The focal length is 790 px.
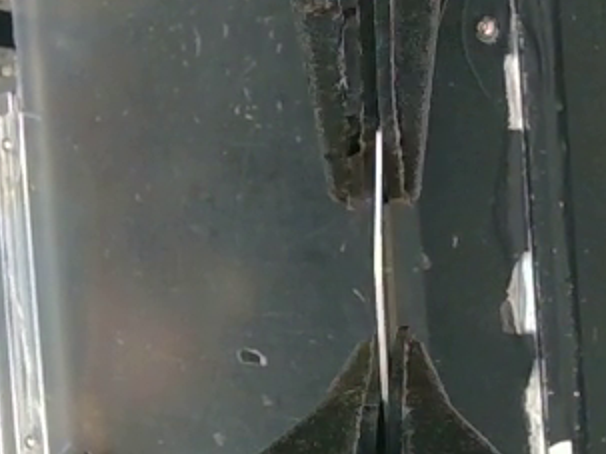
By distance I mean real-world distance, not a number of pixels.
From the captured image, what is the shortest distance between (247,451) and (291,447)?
42.8cm

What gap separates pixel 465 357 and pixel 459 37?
159 mm

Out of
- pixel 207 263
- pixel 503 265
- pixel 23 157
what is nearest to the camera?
pixel 503 265

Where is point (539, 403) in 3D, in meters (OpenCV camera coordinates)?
(0.112, 0.084, 0.359)

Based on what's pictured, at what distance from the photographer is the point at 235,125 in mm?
497

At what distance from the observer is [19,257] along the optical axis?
683 millimetres

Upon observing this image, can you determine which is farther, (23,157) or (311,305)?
(23,157)

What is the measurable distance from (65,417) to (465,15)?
18.01 inches

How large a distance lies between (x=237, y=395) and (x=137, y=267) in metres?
0.127

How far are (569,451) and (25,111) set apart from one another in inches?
19.98

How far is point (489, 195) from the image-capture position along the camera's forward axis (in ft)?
1.224

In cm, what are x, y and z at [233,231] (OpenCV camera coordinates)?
(-4.2, 0.3, 50.3)

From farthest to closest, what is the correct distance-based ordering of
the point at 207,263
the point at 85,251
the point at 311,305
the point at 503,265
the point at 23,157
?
the point at 23,157, the point at 85,251, the point at 207,263, the point at 311,305, the point at 503,265

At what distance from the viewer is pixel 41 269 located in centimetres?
66.4

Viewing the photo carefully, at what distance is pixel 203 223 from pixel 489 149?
0.217m

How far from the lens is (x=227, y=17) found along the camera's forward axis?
0.498m

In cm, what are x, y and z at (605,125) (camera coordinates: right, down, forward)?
(13.3, -4.6, 33.4)

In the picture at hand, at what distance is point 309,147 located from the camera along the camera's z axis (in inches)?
17.89

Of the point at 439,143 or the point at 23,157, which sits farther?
the point at 23,157

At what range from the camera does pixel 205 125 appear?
1.696 feet

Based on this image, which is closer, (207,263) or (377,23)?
(377,23)

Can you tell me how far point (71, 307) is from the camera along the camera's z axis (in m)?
0.636

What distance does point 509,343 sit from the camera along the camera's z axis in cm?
37.0
